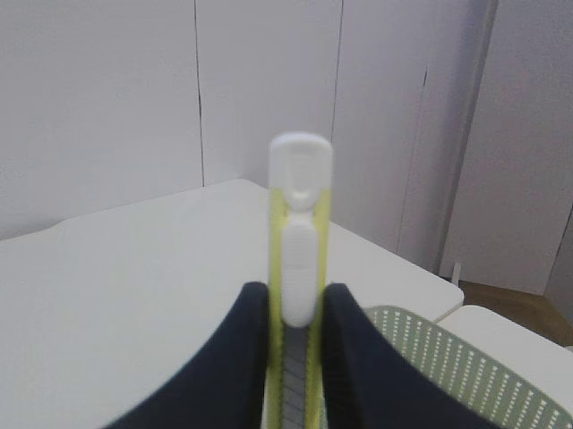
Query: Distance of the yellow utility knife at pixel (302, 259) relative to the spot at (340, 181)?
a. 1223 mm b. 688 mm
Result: a
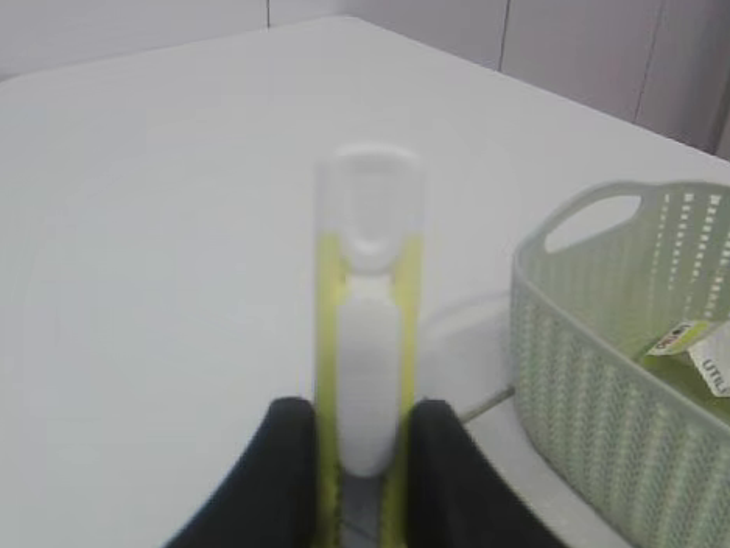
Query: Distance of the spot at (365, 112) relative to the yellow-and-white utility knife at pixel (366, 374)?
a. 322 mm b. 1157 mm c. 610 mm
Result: c
